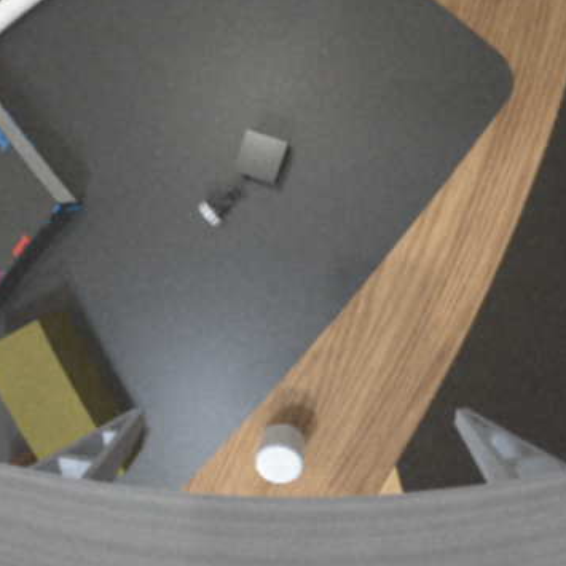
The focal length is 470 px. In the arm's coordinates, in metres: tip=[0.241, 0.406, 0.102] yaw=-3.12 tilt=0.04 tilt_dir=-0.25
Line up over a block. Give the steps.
Block: at (51, 386)
Going straight down, the gripper lands at: (309, 307)
Error right in the picture ≈ -0.139 m
Error up in the picture ≈ -0.041 m
Picture right, in the arm's axes = (cos(yaw), sin(yaw)) = (cos(-3.12), sin(-3.12)) = (-1.000, -0.022)
Picture up, in the arm's axes = (-sin(yaw), cos(yaw)) = (0.022, -1.000)
Move = error right · picture right + error up · picture up = -0.139 · (-1.000, -0.022) + (-0.041) · (0.022, -1.000) = (0.138, 0.044) m
Target = tip + move = (0.241, 0.406) + (0.138, 0.044) = (0.379, 0.450) m
Distance to move = √(0.138² + 0.044²) = 0.145 m
Lined up to begin with (within 0.02 m)? 0.145 ≥ 0.02, so no
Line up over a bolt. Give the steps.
Bolt: at (219, 206)
Going straight down, the gripper lands at: (309, 307)
Error right in the picture ≈ -0.044 m
Error up in the picture ≈ 0.053 m
Picture right, in the arm's axes = (cos(yaw), sin(yaw)) = (cos(-3.12), sin(-3.12)) = (-1.000, -0.022)
Picture up, in the arm's axes = (-sin(yaw), cos(yaw)) = (0.022, -1.000)
Move = error right · picture right + error up · picture up = -0.044 · (-1.000, -0.022) + 0.053 · (0.022, -1.000) = (0.045, -0.052) m
Target = tip + move = (0.241, 0.406) + (0.045, -0.052) = (0.286, 0.354) m
Distance to move = √(0.045² + (-0.052)²) = 0.069 m
Lined up to begin with (within 0.02 m)? 0.069 ≥ 0.02, so no
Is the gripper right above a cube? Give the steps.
Cube: at (262, 157)
Going straight down, the gripper lands at: (309, 307)
Error right in the picture ≈ -0.021 m
Error up in the picture ≈ 0.075 m
Picture right, in the arm's axes = (cos(yaw), sin(yaw)) = (cos(-3.12), sin(-3.12)) = (-1.000, -0.022)
Picture up, in the arm's axes = (-sin(yaw), cos(yaw)) = (0.022, -1.000)
Move = error right · picture right + error up · picture up = -0.021 · (-1.000, -0.022) + 0.075 · (0.022, -1.000) = (0.023, -0.075) m
Target = tip + move = (0.241, 0.406) + (0.023, -0.075) = (0.264, 0.331) m
Distance to move = √(0.023² + (-0.075)²) = 0.078 m
Lined up (within 0.02 m)? 0.078 ≥ 0.02, so no
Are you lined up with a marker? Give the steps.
Marker: at (13, 7)
Going straight down, the gripper lands at: (309, 307)
Error right in the picture ≈ -0.170 m
Error up in the picture ≈ 0.174 m
Picture right, in the arm's axes = (cos(yaw), sin(yaw)) = (cos(-3.12), sin(-3.12)) = (-1.000, -0.022)
Picture up, in the arm's axes = (-sin(yaw), cos(yaw)) = (0.022, -1.000)
Move = error right · picture right + error up · picture up = -0.170 · (-1.000, -0.022) + 0.174 · (0.022, -1.000) = (0.174, -0.170) m
Target = tip + move = (0.241, 0.406) + (0.174, -0.170) = (0.415, 0.236) m
Distance to move = √(0.174² + (-0.170)²) = 0.243 m
Lined up (within 0.02 m)? 0.243 ≥ 0.02, so no
